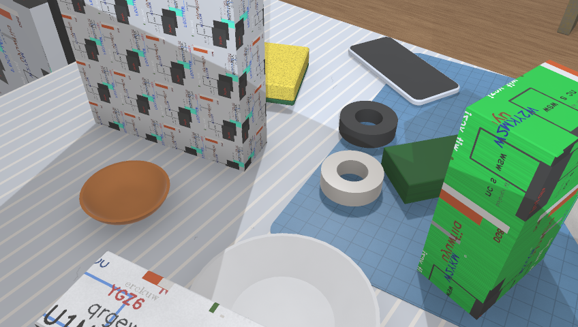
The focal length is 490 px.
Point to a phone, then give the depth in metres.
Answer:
(403, 71), 0.661 metres

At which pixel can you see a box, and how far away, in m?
[505, 188], 0.316 m

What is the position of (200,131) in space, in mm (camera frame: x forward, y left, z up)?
(511, 92, 33)

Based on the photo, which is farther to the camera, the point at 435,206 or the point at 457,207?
the point at 435,206

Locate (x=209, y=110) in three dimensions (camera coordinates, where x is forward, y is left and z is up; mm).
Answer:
(486, 78, 52)

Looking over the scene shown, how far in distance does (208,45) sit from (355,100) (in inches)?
9.64

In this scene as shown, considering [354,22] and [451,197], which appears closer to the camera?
[451,197]

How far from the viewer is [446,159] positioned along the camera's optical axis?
0.498 meters

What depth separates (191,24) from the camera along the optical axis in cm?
42.9

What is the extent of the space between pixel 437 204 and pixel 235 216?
0.195 meters

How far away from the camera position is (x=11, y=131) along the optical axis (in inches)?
22.42

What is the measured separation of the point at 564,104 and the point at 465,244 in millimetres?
120

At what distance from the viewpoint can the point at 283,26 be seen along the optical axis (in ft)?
2.544

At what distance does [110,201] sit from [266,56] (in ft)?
0.930

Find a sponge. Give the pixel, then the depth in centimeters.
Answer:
(284, 71), 61.9 centimeters

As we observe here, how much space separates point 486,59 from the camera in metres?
2.449

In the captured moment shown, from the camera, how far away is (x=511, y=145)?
11.76 inches

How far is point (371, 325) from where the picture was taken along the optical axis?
14.48 inches

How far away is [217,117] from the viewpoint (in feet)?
1.598

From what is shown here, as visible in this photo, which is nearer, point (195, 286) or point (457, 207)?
point (457, 207)
